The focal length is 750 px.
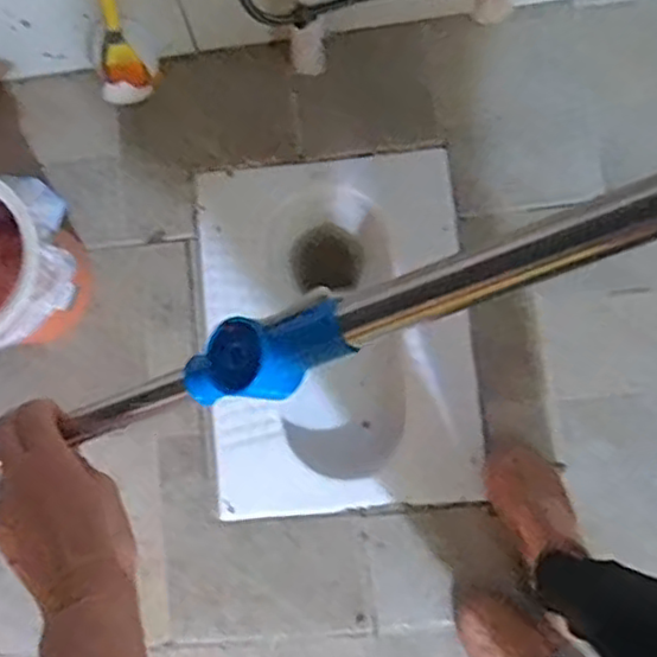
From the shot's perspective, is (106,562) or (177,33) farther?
(177,33)

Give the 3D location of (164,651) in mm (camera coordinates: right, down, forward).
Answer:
(-241, 465, 1118)

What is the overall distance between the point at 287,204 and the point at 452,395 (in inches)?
15.18

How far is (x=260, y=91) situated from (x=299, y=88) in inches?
2.47

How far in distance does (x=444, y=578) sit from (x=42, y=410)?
0.794 metres

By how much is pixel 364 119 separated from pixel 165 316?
44.1 centimetres

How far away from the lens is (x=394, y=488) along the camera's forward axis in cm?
121.4

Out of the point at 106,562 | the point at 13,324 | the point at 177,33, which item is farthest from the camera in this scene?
the point at 177,33

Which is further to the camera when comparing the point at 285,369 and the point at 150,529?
the point at 150,529

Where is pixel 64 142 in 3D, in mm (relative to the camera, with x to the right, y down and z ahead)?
(-423, -297, 1141)

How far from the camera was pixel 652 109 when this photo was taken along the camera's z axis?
1157 millimetres

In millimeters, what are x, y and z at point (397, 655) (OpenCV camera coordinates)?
(91, 451, 1113)

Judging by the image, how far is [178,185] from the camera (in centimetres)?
115.7

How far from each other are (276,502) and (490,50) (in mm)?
754

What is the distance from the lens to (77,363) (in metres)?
1.144

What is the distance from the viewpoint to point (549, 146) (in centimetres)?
114.6

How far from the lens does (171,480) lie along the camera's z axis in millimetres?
1118

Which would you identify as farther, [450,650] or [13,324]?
[450,650]

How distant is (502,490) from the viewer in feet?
3.675

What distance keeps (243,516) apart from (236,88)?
65.7cm

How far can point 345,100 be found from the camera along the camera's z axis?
1161 mm

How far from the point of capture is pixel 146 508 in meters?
1.120

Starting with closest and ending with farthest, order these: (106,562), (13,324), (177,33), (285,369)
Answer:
(285,369)
(106,562)
(13,324)
(177,33)
